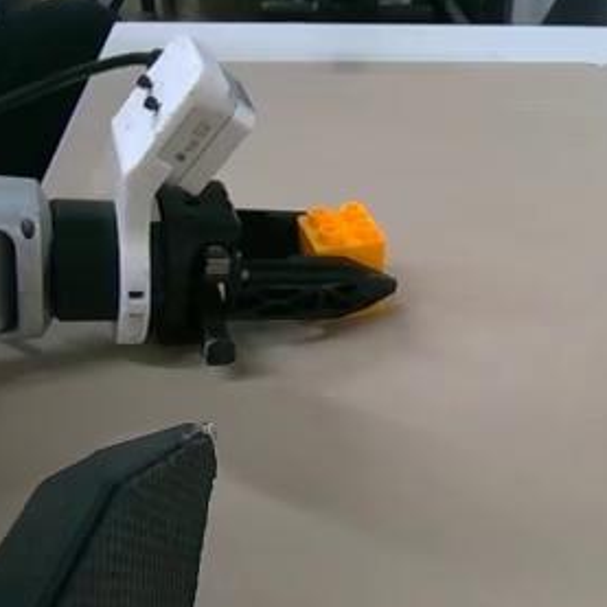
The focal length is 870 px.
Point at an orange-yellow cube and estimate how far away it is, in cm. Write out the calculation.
Location: (345, 231)
Edge pixels: (299, 236), (382, 236)
Size in pixels = 382 - 299 = 83 px
Physical size ≈ 3.6 cm
Depth = focal length · physical size / size in pixels = 870 · 3.6 / 83 = 37.7 cm
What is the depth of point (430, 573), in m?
0.266
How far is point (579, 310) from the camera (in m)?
0.391
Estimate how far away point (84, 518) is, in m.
0.071
